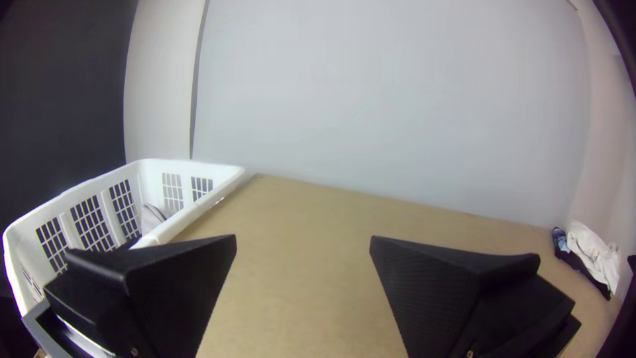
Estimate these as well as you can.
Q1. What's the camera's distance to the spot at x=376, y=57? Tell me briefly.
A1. Somewhere near 60.8 centimeters.

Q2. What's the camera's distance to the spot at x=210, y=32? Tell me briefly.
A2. Somewhere near 70.5 centimeters.

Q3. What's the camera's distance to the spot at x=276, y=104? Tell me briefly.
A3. Somewhere near 73.8 centimeters.

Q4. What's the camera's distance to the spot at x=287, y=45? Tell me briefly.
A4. Somewhere near 66.3 centimeters.

